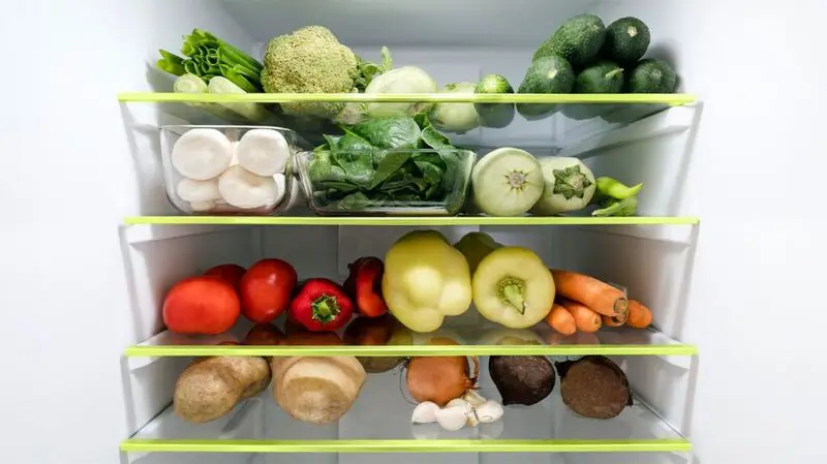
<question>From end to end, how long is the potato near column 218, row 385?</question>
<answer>About 9.4 cm</answer>
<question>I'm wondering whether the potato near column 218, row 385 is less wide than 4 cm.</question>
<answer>No</answer>
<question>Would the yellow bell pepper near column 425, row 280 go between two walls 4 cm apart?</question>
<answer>No</answer>
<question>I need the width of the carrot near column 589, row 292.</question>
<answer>About 2.6 cm</answer>
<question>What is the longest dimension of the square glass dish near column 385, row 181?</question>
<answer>About 15.3 cm</answer>
